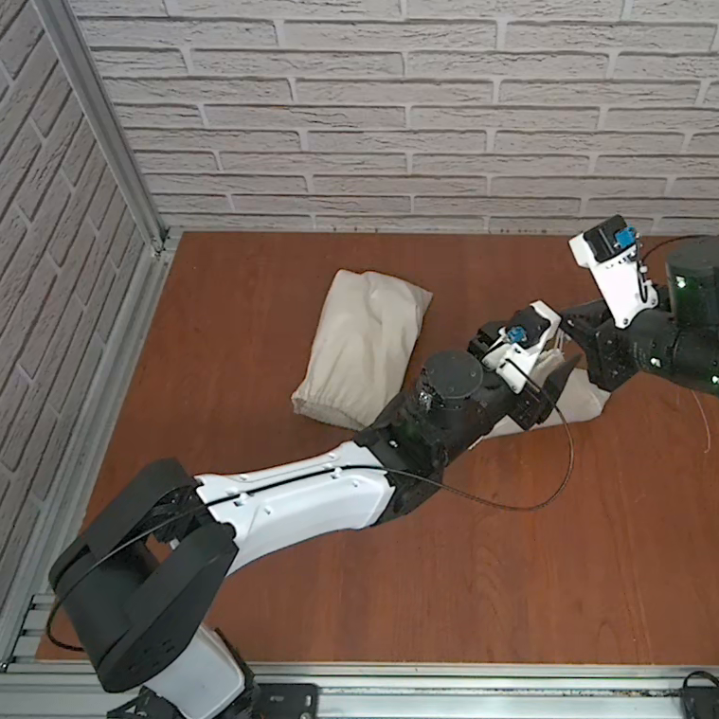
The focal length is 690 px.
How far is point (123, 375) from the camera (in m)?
1.061
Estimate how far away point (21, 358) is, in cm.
88.2
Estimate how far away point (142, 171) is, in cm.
116.4
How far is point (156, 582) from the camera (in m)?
0.443
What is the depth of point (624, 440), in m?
0.983
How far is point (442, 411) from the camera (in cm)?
61.6
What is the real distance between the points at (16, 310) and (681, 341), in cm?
80.1
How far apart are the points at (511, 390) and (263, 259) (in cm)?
65.1
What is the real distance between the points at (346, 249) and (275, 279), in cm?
13.7
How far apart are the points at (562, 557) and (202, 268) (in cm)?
75.7
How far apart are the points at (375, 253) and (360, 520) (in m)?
0.682
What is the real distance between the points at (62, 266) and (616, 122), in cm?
85.7
